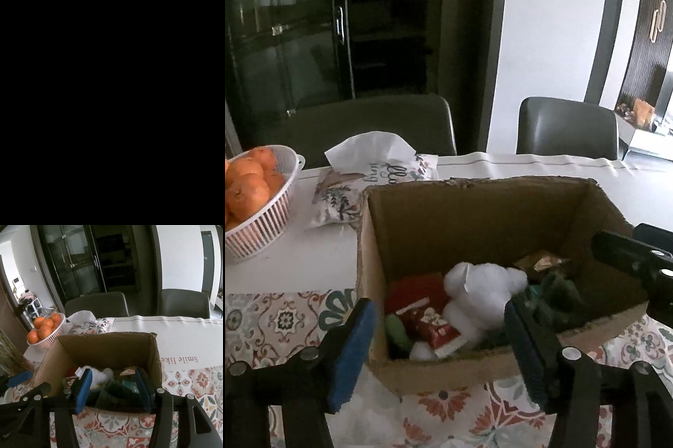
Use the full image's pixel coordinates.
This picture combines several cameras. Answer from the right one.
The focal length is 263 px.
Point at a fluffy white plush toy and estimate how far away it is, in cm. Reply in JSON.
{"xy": [482, 288], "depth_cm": 21.0}
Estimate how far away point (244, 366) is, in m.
0.063
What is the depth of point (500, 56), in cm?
105.2
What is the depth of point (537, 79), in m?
1.162
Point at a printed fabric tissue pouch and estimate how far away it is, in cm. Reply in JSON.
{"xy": [375, 177], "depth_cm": 37.5}
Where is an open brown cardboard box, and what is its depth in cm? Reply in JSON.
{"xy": [478, 207], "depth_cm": 24.6}
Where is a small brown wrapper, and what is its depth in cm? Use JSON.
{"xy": [541, 262], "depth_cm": 26.9}
